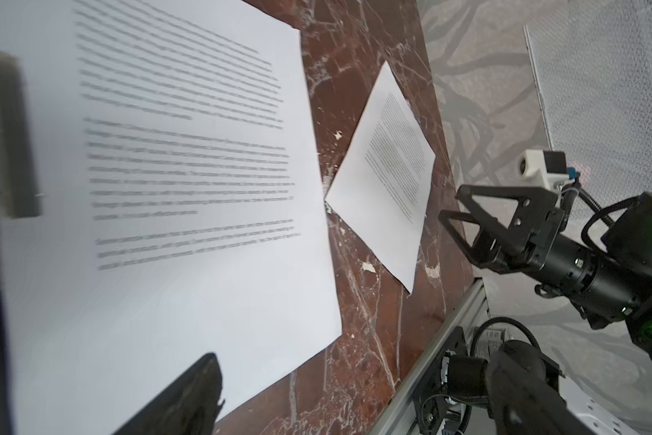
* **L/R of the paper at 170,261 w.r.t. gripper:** left
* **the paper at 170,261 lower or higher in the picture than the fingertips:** higher
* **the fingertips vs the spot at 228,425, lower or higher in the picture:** higher
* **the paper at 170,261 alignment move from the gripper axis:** left: 11.6cm / down: 2.1cm
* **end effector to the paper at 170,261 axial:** 8.8cm
